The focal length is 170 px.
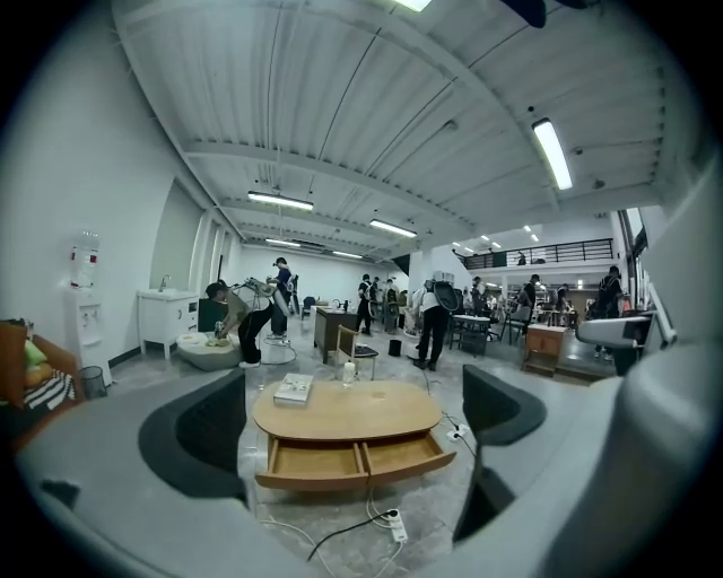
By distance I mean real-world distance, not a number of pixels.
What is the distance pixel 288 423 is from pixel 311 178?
2.998m

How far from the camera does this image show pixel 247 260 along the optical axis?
14.354 feet

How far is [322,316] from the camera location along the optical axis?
96.50 inches

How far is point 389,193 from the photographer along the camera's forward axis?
240.0 centimetres

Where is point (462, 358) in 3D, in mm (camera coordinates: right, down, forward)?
(1918, 1312, 2757)

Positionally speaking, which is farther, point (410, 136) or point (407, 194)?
point (407, 194)

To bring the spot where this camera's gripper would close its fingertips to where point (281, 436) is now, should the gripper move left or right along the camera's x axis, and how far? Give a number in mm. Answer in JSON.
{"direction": "left", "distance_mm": 305}

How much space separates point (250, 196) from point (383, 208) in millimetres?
2442

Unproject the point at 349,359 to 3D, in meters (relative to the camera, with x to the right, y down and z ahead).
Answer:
(-0.097, 0.718, 1.630)

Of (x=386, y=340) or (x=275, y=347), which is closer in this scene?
(x=275, y=347)

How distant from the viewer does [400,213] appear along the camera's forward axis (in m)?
3.326

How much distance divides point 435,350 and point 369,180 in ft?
8.661

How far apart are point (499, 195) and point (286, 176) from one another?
11.302ft

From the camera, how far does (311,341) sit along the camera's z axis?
3189mm

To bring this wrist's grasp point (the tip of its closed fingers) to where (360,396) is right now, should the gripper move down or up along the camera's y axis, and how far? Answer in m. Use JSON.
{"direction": "down", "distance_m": 0.564}

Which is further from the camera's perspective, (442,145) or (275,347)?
(275,347)

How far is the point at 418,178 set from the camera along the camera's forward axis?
7.134 ft

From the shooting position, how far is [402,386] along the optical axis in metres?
1.012

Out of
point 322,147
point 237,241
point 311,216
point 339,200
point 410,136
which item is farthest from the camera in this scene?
point 237,241

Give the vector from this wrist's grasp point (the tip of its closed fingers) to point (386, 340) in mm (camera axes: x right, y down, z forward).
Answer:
(637, 1173, 3750)

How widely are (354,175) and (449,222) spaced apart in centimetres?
213.5

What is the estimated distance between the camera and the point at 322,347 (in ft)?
7.576

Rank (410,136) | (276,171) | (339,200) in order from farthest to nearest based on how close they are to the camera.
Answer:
(339,200) → (276,171) → (410,136)

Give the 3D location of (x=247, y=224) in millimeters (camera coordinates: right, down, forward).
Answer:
(-3175, -1831, 4203)

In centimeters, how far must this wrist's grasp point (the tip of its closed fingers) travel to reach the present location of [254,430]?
140.5

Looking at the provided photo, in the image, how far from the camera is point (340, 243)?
189.84 inches

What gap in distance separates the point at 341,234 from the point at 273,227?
200.2 cm
